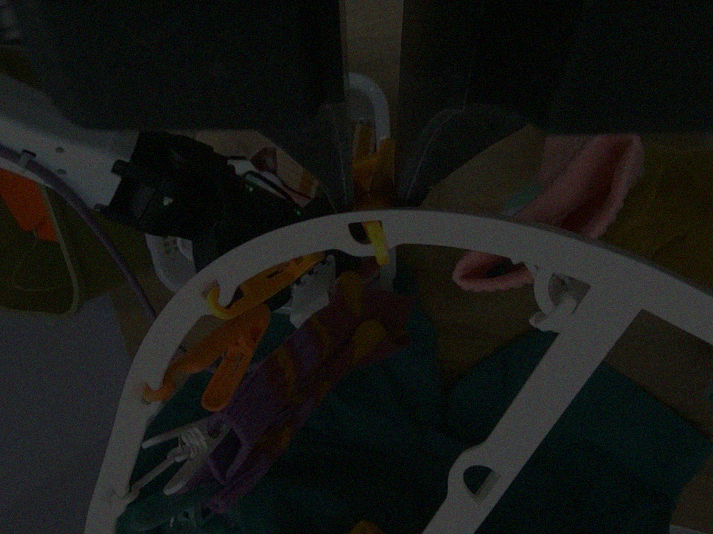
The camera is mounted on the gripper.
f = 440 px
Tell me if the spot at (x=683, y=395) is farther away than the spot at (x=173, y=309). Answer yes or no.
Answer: Yes.
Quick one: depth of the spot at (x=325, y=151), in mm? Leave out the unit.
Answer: 90
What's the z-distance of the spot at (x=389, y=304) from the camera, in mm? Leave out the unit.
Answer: 440
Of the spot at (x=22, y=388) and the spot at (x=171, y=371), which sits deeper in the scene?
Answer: spot at (x=22, y=388)
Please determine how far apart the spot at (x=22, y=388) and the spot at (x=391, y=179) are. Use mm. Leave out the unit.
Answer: 890
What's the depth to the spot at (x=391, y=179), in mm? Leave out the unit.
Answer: 144
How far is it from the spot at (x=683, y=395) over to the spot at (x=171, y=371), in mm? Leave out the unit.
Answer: 539
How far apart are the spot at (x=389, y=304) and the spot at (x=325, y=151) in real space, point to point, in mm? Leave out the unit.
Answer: 359
